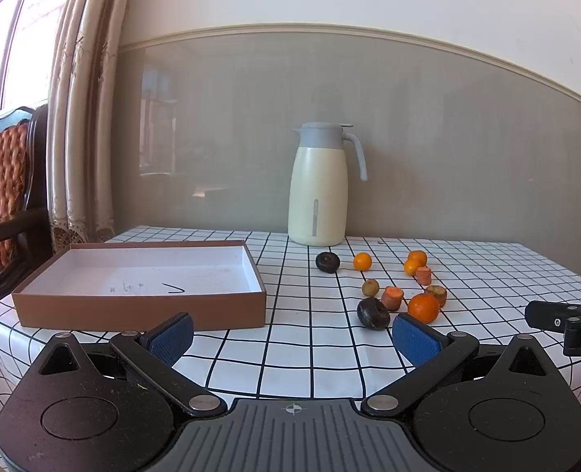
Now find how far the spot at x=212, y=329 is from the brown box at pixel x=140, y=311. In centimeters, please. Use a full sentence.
As the crow flies, the brown box at pixel x=140, y=311 to the spot at x=212, y=329 is 8.6 centimetres.

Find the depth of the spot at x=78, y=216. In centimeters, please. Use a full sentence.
The spot at x=78, y=216 has a depth from the camera of 67.0 centimetres.

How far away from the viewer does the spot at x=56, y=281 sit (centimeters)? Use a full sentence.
The estimated depth of the spot at x=56, y=281 from the camera is 37.5 centimetres.

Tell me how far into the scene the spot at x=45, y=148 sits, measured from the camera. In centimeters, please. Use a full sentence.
Relative to the camera, the spot at x=45, y=148 sits at a depth of 65.7 centimetres.

